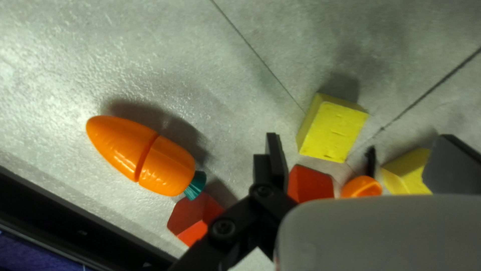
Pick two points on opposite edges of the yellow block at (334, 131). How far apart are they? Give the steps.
Actual size ≈ 3.7 cm
Edges: (305, 118), (354, 141)
Size in the image = √((354 − 305)² + (141 − 118)²) = 54 px
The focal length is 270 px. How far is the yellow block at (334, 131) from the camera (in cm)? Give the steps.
Distance from the camera = focal length × actual size ÷ size in the image = 270 × 3.7 ÷ 54 = 18.5 cm
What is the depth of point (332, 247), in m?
0.068
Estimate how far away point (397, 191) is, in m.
0.231
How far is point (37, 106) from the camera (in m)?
0.163
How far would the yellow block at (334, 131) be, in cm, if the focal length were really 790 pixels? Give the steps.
Distance from the camera = focal length × actual size ÷ size in the image = 790 × 3.7 ÷ 54 = 54.1 cm
